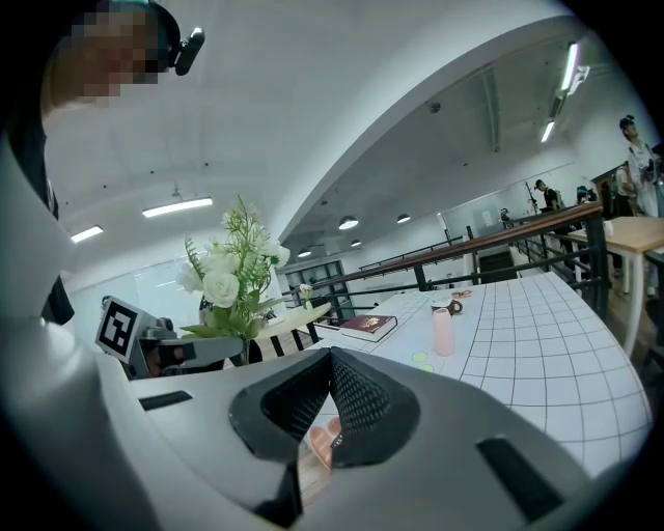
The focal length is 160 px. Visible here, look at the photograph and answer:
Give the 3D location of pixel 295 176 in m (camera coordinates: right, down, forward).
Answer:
(-0.561, -1.414, 2.186)

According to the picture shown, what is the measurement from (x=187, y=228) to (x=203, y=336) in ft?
14.016

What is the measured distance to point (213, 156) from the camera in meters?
2.038

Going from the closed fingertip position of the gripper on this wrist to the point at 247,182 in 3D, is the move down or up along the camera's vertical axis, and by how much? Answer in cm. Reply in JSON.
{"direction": "up", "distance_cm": 193.9}

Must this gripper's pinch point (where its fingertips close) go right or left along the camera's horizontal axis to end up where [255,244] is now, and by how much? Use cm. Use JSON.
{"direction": "left", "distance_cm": 8.8}

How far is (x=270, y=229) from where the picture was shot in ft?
11.612

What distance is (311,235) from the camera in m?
5.750

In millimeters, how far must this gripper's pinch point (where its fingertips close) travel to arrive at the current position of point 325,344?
647

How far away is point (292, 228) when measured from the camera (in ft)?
9.556

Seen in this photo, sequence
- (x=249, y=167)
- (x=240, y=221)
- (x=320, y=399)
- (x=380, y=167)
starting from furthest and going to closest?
(x=380, y=167) → (x=249, y=167) → (x=240, y=221) → (x=320, y=399)

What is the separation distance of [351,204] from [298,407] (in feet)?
16.628

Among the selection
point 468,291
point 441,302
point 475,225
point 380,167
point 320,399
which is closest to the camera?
point 320,399

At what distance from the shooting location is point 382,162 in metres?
3.148

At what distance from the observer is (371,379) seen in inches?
2.38

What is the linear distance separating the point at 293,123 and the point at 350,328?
2757 mm

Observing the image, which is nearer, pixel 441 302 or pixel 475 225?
pixel 441 302

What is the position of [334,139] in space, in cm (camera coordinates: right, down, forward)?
(3.2, -137.7, 139.7)

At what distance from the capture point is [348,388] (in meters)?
0.073

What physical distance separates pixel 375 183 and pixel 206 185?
404.8 centimetres

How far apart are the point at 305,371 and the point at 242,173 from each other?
12.323 ft

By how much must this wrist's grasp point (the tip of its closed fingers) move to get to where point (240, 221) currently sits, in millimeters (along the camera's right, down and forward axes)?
(-105, -111, 66)

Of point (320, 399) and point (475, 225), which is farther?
point (475, 225)

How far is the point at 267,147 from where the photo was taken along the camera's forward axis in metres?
2.294

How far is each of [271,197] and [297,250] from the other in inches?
110.55

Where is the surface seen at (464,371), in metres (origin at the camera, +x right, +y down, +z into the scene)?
(0.302, 0.236, 0.254)

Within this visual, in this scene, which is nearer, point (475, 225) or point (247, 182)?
point (247, 182)

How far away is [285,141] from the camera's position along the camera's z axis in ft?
6.867
